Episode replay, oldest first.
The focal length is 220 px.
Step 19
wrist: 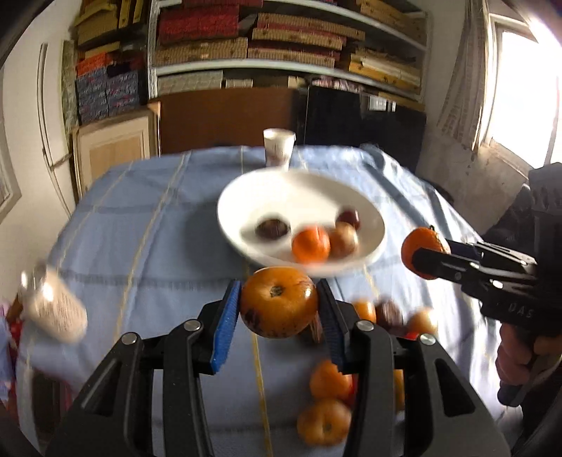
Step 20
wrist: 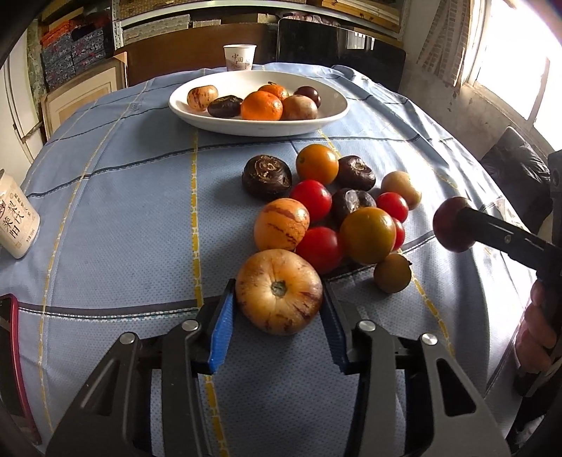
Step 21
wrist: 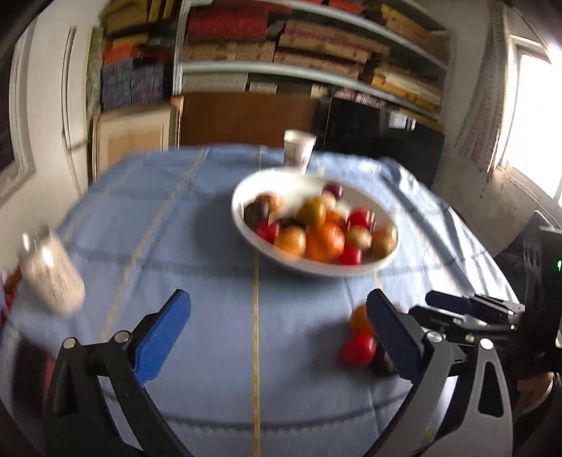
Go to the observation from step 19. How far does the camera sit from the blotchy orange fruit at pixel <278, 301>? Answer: 106 millimeters
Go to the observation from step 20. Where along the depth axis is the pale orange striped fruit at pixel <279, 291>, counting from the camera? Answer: 105 millimeters
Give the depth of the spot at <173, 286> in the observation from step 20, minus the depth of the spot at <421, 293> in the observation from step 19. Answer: -122 millimeters
